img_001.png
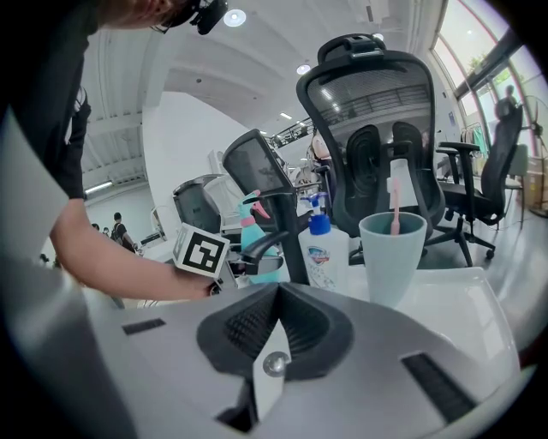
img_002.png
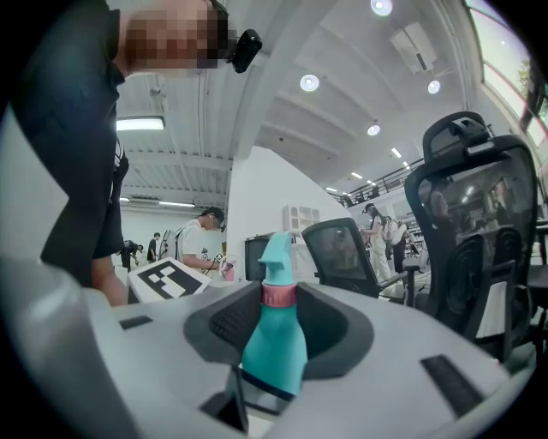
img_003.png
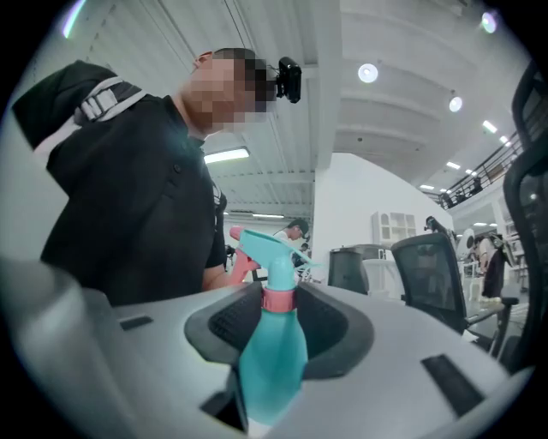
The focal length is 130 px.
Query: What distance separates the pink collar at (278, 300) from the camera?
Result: 0.106 m.
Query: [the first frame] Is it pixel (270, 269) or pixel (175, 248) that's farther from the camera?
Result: Pixel (270, 269).
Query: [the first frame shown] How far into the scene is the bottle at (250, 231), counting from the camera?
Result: 0.270 m.
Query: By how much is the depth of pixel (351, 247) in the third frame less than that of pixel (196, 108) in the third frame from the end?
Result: 0.877 m.
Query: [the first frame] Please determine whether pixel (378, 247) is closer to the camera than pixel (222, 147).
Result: Yes.
